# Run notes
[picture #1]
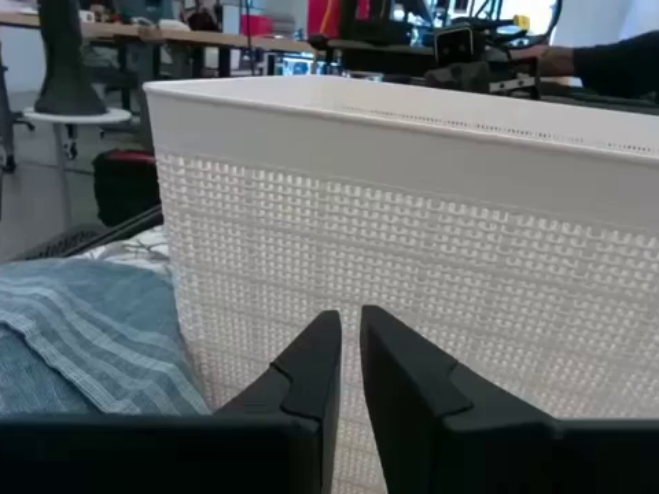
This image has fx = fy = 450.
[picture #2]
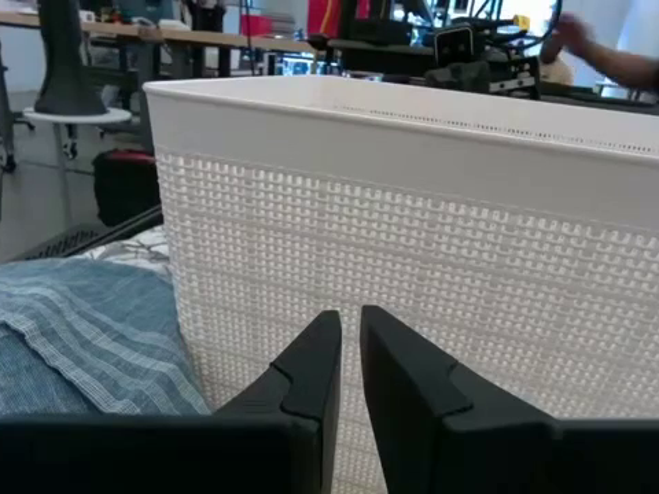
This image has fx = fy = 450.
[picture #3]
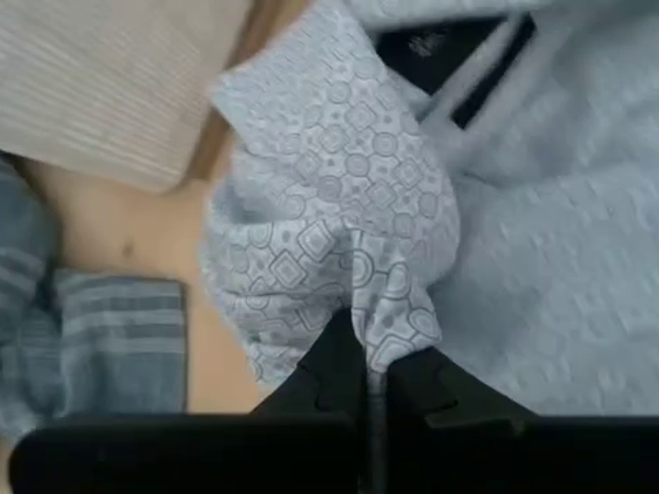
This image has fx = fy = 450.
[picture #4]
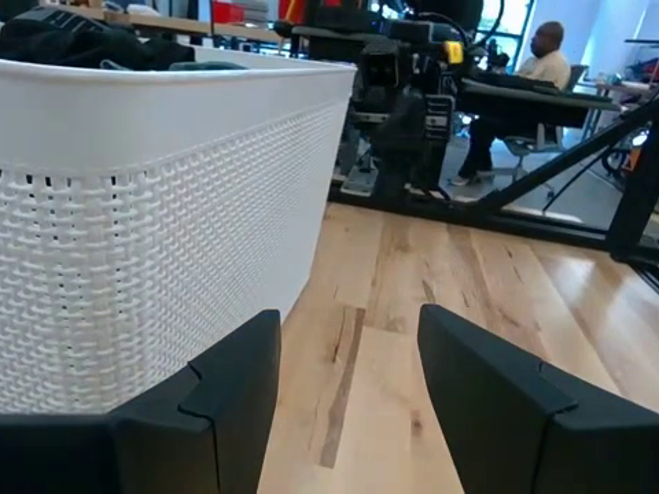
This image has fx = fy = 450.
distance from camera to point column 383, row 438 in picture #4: 304 millimeters
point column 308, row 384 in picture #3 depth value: 66 millimeters
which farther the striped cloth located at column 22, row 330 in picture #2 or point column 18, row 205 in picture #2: point column 18, row 205 in picture #2
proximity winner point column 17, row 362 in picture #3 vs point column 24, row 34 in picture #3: point column 24, row 34 in picture #3
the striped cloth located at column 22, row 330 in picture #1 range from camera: 173 millimeters
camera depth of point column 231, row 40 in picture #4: 2210 millimeters
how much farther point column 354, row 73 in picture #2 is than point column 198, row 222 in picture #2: 1000 millimeters
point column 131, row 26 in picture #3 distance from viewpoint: 198 millimeters
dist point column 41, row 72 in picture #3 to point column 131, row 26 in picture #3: 49 millimeters
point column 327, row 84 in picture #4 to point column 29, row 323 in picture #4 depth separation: 145 millimeters
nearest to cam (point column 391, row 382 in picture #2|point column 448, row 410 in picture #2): point column 448, row 410 in picture #2
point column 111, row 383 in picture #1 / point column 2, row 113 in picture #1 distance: 3637 millimeters
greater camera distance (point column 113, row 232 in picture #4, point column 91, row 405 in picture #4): point column 91, row 405 in picture #4
